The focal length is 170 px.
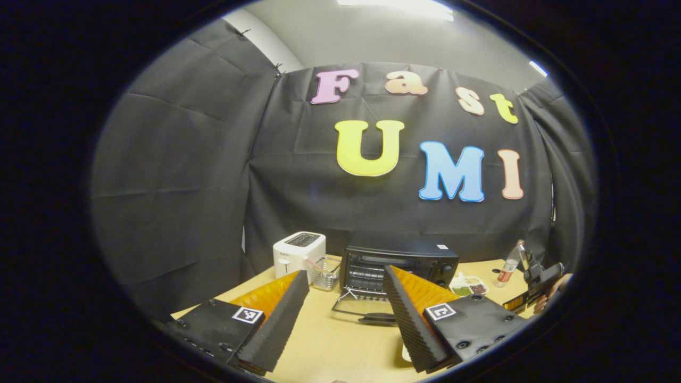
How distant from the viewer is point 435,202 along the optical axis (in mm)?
753

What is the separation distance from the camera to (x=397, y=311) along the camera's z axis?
8.4cm

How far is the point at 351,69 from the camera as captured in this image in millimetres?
899

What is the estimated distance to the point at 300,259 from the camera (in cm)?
50.3

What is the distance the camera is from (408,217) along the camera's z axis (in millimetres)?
785

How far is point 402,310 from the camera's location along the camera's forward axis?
0.076m

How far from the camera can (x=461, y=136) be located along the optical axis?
0.723 m

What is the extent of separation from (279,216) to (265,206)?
106 millimetres

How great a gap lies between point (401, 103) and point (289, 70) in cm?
108.5

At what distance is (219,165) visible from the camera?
0.694 m

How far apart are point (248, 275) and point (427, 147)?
1363mm

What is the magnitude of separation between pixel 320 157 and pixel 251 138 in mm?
462

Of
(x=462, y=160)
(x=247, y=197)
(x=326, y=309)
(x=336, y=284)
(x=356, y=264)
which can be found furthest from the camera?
(x=247, y=197)

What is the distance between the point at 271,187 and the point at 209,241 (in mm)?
496

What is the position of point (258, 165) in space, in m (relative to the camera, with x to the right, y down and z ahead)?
(-0.495, -0.206, 0.935)

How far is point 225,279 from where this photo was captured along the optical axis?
0.673 meters

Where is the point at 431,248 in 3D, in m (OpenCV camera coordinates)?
(0.302, 0.203, 0.483)

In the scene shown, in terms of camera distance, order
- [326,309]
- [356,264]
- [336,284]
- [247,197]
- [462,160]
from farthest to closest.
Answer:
[247,197] > [462,160] > [356,264] > [336,284] > [326,309]

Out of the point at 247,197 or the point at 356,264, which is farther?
the point at 247,197

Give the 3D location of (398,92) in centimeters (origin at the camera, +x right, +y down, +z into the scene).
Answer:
(34.8, -70.2, 80.4)

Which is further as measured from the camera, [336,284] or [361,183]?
[361,183]

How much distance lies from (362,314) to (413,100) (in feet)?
3.793

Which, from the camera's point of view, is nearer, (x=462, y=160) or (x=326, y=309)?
(x=326, y=309)
